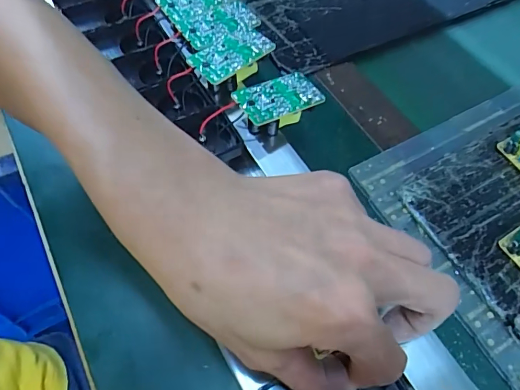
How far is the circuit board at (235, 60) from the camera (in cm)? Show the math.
Opposite edges: (198, 75), (270, 40)
Real span ≈ 6.4 cm
Apparent span = √((270 - 198)² + (75 - 40)²) = 80 px
Focal length ≈ 400 px
Depth = focal length × real span / apparent span = 400 × 6.4 / 80 = 32.0 cm
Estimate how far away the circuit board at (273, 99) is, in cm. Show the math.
Opposite edges: (247, 125), (318, 88)
Real span ≈ 6.1 cm
Apparent span = √((318 - 247)² + (125 - 88)²) = 80 px
Depth = focal length × real span / apparent span = 400 × 6.1 / 80 = 30.5 cm
